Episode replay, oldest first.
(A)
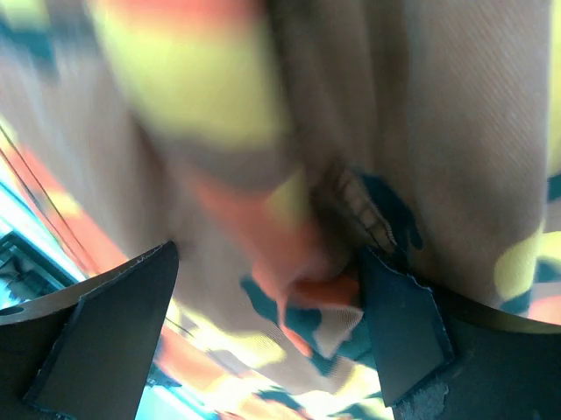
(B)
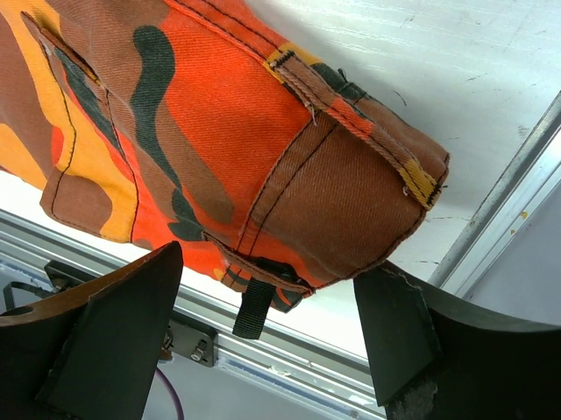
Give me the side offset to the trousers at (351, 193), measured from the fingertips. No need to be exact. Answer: 3 centimeters right
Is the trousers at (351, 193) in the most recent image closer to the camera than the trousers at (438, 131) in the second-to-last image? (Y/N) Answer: N
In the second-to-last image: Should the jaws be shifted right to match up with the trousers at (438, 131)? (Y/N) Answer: Y
